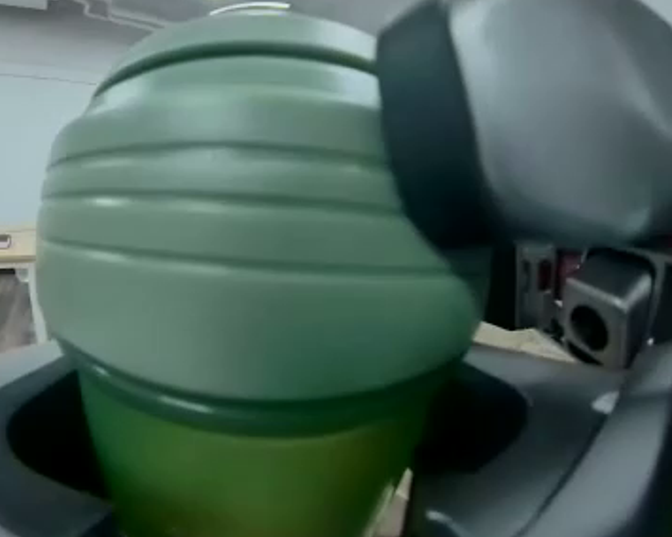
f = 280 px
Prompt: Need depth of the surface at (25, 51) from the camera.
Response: 1.14 m

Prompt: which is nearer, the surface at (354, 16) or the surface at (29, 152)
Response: The surface at (29, 152)

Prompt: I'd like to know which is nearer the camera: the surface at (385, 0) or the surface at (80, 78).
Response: The surface at (80, 78)

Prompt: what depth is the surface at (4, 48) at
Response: 0.95 m

